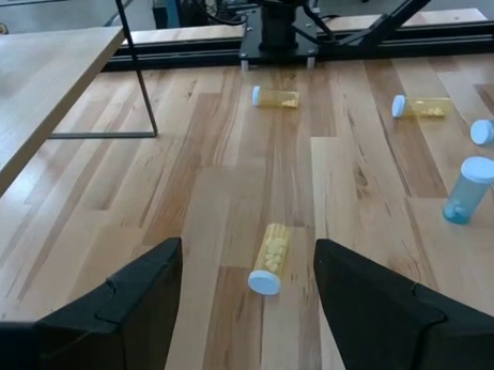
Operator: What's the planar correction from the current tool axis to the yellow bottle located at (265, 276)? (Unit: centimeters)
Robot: It's 2.3 centimeters to the right and 10.2 centimeters down.
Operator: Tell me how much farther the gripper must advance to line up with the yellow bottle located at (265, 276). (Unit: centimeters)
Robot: 14.4 centimeters along the approach axis.
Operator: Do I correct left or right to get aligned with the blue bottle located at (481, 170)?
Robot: Right, that's it.
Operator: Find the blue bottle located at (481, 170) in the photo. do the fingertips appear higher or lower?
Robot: The fingertips are lower in the photo.
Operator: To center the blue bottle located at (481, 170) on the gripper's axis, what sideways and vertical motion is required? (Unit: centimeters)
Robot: The in-plane displacement from the gripper axis to the blue bottle located at (481, 170) amounts to 19.8 centimeters to the right and 2.0 centimeters down.
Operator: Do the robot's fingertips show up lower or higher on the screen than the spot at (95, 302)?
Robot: The robot's fingertips are higher in the camera image.
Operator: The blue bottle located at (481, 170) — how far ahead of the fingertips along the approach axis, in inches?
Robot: It's 6.8 inches.
